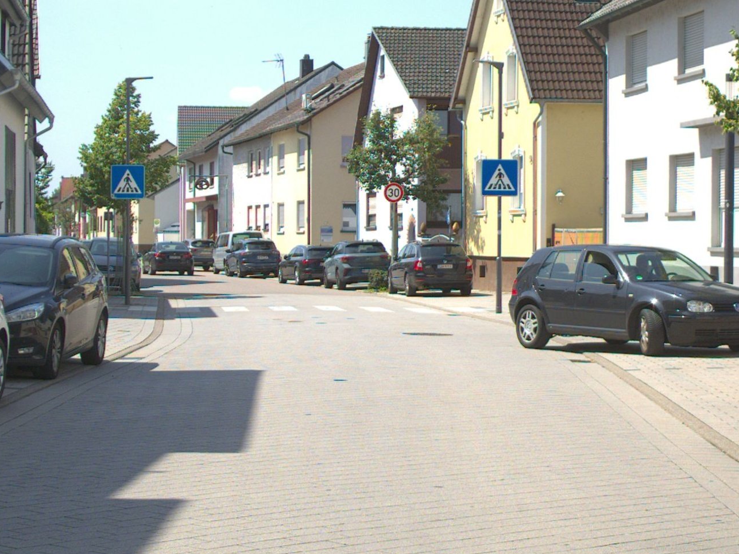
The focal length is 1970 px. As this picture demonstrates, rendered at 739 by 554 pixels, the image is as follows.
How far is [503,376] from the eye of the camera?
70.7ft

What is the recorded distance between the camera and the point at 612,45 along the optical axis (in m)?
47.3

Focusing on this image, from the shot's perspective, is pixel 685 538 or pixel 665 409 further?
pixel 665 409

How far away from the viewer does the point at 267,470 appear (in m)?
12.8

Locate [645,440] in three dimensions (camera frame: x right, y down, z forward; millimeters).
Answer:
(2187, 1285, 15581)

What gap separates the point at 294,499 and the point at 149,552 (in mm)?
2024

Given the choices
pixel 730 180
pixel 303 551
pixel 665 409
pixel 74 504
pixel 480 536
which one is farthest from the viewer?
pixel 730 180

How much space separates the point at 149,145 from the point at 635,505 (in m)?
40.6

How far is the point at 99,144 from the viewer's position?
169 ft

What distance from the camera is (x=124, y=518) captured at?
10.6 m

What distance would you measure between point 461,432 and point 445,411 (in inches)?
71.5

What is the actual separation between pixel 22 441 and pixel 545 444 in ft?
13.0

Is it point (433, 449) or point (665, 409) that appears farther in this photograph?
point (665, 409)

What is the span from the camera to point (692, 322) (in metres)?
24.9

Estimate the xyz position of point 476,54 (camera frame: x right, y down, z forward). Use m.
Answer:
(3.75, -7.70, 68.60)

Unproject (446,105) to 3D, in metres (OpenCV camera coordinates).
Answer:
(2.64, -5.82, 67.15)

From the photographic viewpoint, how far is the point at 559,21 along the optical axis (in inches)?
2111

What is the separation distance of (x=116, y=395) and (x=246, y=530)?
8.66 metres

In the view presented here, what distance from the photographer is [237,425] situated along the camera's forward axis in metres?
15.8

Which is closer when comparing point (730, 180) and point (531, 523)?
point (531, 523)

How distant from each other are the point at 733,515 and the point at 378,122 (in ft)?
206

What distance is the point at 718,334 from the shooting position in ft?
81.4

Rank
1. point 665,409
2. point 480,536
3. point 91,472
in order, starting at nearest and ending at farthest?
point 480,536
point 91,472
point 665,409
